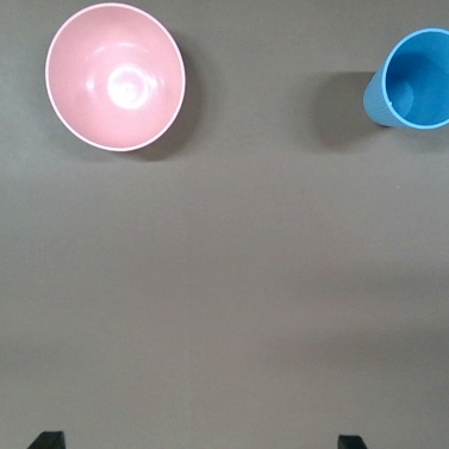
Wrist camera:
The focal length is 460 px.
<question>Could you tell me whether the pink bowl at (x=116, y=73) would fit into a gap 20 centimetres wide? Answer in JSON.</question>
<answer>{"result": true}</answer>
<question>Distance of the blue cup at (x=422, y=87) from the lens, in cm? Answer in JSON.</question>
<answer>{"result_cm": 47.9}</answer>
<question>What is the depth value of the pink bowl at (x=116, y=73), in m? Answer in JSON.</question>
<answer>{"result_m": 0.483}</answer>
